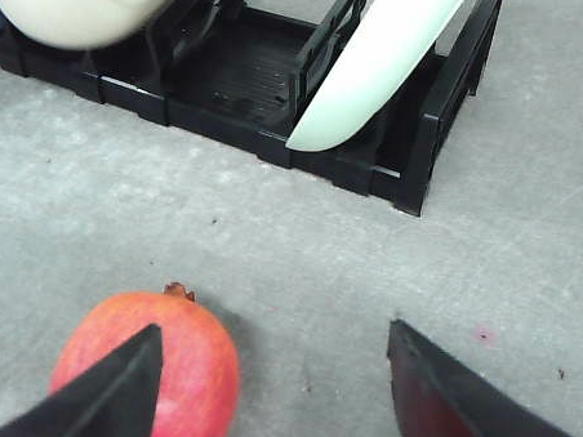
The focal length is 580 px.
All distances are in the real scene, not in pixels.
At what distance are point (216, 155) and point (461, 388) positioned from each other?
0.949 feet

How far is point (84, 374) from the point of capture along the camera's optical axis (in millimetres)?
100

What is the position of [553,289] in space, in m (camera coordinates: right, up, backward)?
(0.134, -0.036, -0.304)

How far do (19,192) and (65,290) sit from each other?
0.08m

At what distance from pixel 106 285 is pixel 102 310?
0.265 feet

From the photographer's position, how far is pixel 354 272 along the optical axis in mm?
316

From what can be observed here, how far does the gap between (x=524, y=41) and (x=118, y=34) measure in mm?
275

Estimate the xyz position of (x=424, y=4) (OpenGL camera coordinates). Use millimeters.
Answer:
(49, 79, -214)

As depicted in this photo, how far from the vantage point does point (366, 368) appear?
28.6 centimetres

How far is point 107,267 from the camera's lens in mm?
324

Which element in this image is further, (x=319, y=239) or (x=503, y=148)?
(x=503, y=148)

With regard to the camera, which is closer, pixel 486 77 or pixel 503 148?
pixel 503 148

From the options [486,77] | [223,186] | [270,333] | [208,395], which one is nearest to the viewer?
[208,395]

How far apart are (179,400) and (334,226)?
0.15m

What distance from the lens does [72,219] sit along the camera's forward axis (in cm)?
34.4

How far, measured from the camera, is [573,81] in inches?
15.18

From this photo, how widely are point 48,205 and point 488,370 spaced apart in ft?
0.86

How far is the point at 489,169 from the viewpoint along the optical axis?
34.9cm

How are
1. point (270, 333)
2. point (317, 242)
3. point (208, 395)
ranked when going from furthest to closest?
point (317, 242) > point (270, 333) > point (208, 395)

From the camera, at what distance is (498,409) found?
0.294ft

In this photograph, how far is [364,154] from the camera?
0.32 metres

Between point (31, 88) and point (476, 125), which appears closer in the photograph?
point (476, 125)

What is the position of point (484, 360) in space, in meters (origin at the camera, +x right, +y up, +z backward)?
(0.092, -0.068, -0.285)
